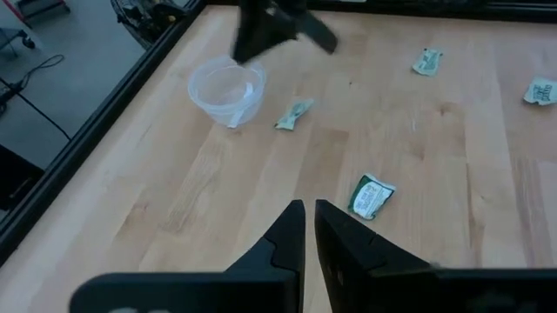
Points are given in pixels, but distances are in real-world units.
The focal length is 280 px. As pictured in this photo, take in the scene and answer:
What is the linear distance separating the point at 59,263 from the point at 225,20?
1.587 ft

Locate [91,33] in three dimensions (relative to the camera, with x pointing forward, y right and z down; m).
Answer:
(2.222, -1.508, -1.007)

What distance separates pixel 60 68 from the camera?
200.7 centimetres

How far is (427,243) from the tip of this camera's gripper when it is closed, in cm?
23.5

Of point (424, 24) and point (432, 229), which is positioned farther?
point (424, 24)

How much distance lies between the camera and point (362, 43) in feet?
1.547

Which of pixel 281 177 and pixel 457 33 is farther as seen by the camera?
pixel 457 33

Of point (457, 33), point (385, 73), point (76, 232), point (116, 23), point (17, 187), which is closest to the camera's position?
point (76, 232)

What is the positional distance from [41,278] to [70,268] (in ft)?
0.104

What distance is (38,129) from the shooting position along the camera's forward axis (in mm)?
1672

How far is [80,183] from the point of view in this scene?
0.375 meters

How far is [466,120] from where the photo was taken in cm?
36.4

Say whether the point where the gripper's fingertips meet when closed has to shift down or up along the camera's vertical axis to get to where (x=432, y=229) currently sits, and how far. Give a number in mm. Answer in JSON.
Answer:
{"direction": "down", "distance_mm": 55}

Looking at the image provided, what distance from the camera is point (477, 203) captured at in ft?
0.994

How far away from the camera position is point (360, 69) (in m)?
0.436

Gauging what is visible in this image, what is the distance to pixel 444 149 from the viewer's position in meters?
0.343

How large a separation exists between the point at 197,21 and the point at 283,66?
23.9 centimetres

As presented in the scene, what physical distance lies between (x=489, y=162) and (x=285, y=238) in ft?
1.160

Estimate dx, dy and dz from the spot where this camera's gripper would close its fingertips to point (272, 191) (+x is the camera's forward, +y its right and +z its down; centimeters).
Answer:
(22.8, -2.0, 1.9)

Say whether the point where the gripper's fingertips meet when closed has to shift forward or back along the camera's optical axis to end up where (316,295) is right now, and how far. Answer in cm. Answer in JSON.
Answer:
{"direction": "forward", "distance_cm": 16.2}

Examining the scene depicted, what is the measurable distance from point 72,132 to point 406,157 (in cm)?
187.5

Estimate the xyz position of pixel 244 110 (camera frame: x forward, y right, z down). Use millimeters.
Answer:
(373, -47, -64)

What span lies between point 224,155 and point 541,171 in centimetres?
37.5

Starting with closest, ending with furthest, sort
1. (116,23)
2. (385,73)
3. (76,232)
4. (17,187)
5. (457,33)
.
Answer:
(76,232)
(385,73)
(457,33)
(17,187)
(116,23)

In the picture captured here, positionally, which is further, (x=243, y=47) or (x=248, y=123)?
(x=248, y=123)

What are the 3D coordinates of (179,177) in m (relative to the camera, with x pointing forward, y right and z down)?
(0.362, -0.130, 0.023)

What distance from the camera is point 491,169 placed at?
322mm
